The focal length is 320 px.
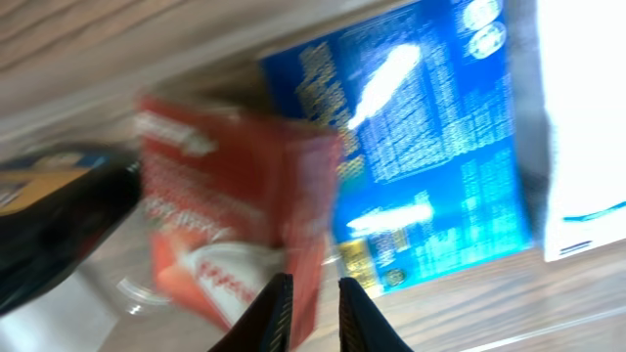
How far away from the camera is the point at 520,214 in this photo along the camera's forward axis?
128 millimetres

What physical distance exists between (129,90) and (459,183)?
0.463ft

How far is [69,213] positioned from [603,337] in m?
0.32

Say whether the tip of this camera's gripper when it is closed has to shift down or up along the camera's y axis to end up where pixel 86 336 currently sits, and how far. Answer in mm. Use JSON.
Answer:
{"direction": "down", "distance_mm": 62}

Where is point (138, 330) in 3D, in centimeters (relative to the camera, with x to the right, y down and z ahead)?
(-10.8, 9.4, 19.3)

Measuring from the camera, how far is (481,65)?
0.10 meters

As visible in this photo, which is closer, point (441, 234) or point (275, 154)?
point (275, 154)

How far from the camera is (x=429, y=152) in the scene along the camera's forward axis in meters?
0.11

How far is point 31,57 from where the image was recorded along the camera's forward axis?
0.13 m

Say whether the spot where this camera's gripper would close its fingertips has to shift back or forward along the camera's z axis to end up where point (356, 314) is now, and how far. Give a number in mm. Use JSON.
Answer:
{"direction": "back", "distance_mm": 27}

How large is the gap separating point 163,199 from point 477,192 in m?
0.12

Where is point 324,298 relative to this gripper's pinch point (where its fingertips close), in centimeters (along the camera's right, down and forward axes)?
(0.7, 4.0, 9.7)

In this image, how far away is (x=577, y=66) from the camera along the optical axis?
0.314 ft

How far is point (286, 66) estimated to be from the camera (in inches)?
4.07

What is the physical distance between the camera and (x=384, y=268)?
0.441 ft

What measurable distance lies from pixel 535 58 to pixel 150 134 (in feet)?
0.42

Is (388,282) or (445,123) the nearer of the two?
(445,123)

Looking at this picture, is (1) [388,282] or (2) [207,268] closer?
(2) [207,268]

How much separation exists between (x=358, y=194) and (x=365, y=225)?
0.046 feet

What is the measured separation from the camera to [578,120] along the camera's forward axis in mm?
103

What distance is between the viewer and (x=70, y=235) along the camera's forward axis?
0.353ft

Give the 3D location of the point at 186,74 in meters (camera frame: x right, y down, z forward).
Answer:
(-0.055, -0.044, 0.135)

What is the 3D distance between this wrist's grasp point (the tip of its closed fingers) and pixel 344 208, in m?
0.04

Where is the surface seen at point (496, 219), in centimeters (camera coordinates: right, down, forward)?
(7.4, 1.7, 12.8)

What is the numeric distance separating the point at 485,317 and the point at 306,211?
0.568ft
